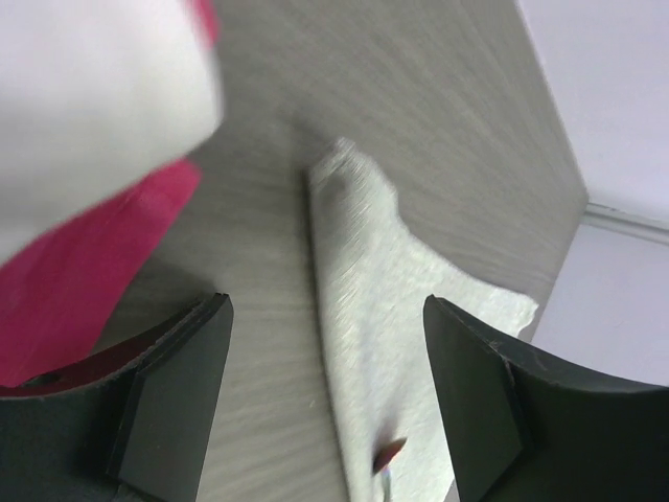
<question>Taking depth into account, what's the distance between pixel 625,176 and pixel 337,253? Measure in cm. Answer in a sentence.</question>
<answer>distance from pixel 625,176 to pixel 337,253 is roughly 49.5 centimeters</answer>
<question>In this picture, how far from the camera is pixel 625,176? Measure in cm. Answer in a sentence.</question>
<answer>The range from the camera to pixel 625,176 is 50.1 centimeters.</answer>
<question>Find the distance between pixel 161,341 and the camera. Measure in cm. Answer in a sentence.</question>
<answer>The estimated depth of pixel 161,341 from the camera is 9.7 centimeters.</answer>
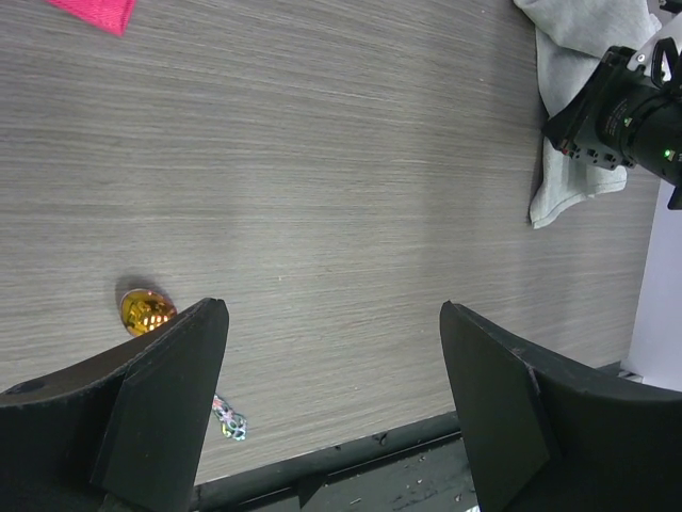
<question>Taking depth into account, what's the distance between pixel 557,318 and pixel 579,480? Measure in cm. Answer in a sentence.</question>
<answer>distance from pixel 557,318 to pixel 579,480 is roughly 56.7 centimeters</answer>
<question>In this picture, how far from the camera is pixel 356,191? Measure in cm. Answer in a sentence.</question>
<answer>The range from the camera to pixel 356,191 is 37.5 centimeters.</answer>
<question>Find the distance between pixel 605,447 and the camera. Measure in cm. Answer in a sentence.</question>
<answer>The estimated depth of pixel 605,447 from the camera is 5.9 centimeters.</answer>
